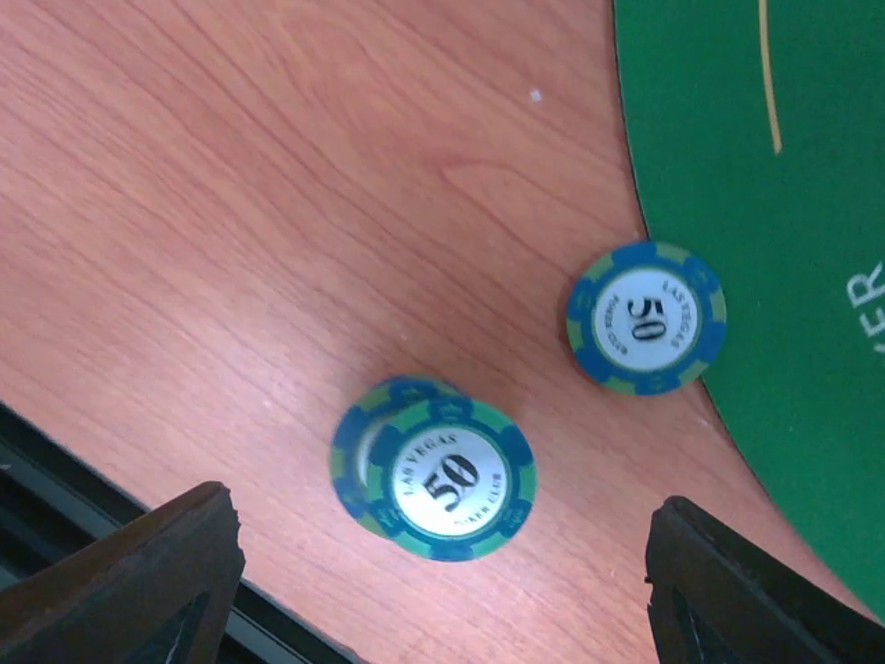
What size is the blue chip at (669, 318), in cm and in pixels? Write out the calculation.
Actual size ≈ 4.0 cm
Endpoints: (567, 318), (725, 318)
Size in the image = 725 − 567 = 158 px
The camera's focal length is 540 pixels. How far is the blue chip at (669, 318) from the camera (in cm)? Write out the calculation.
Distance from the camera = focal length × actual size ÷ size in the image = 540 × 4.0 ÷ 158 = 13.7 cm
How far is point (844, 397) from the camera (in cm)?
14.3
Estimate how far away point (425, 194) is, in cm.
14.1
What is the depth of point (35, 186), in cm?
14.4
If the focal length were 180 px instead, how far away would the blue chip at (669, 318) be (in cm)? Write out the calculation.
Distance from the camera = focal length × actual size ÷ size in the image = 180 × 4.0 ÷ 158 = 4.6 cm
